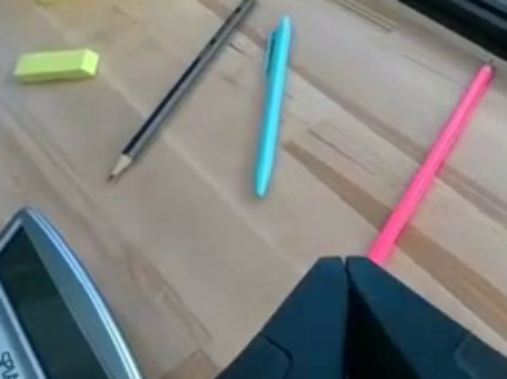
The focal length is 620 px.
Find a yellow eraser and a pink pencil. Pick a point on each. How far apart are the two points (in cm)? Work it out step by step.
Yellow eraser: at (42, 67), depth ~ 38.0 cm
Pink pencil: at (424, 178), depth ~ 30.6 cm
Difference across the image ~ 22.9 cm
Depth difference = 38.0 - 30.6 = 7.4 cm
Straight-line distance = sqrt(difference across the image**2 + depth difference**2) = sqrt(22.9**2 + 7.4**2) = 24.1 cm
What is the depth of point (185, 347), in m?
0.257
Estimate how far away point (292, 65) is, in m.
0.375
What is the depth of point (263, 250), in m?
0.287
